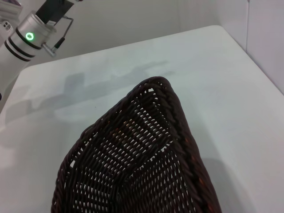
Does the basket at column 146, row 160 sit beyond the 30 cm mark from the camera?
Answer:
Yes
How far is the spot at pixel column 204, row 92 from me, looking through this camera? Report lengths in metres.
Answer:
It's about 0.58 m away.
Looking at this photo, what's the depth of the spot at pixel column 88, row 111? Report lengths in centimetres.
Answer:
Roughly 60 cm.
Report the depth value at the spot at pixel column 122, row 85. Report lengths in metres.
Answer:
Somewhere near 0.66 m.
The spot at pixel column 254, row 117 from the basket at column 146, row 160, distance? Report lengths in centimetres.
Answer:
Approximately 22 cm.
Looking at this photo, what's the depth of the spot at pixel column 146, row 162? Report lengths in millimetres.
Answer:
Its depth is about 434 mm.
